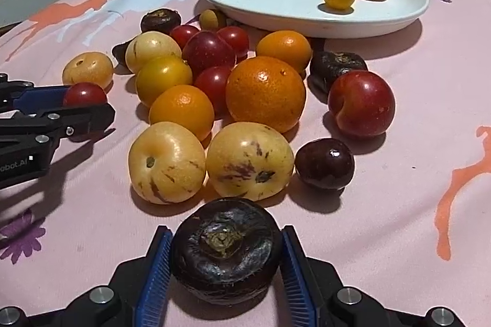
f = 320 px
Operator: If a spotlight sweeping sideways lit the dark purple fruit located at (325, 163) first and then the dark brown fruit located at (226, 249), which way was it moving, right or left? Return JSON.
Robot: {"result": "left"}
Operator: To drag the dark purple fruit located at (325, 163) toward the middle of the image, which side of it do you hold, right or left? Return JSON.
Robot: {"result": "left"}
